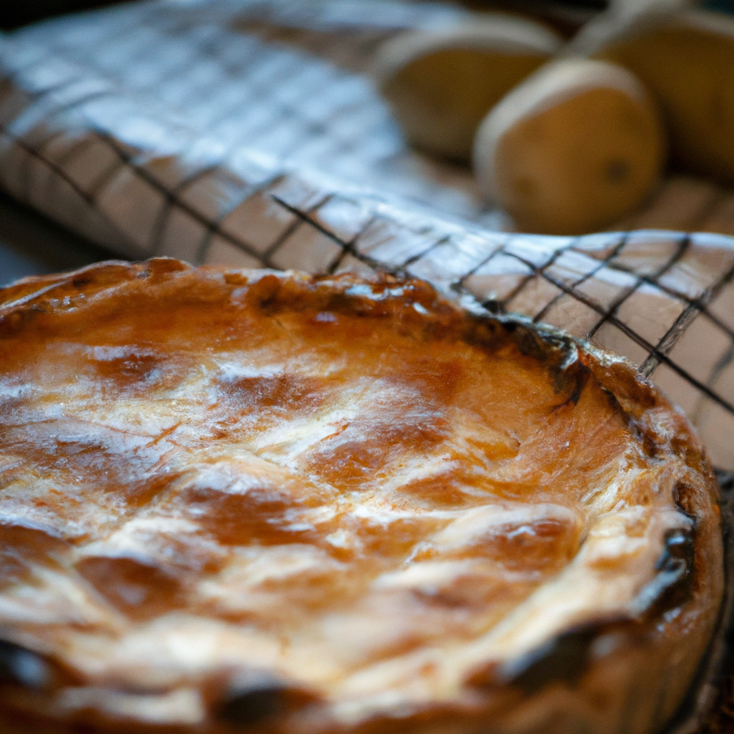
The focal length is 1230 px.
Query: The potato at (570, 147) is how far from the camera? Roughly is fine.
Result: Approximately 40 cm.
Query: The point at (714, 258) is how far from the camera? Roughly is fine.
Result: Approximately 32 cm.
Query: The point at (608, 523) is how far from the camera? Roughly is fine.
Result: Approximately 25 cm.
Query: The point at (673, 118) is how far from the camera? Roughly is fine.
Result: Approximately 43 cm.
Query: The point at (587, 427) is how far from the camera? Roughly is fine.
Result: Approximately 27 cm.
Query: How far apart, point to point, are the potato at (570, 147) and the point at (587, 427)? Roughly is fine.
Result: Approximately 16 cm.
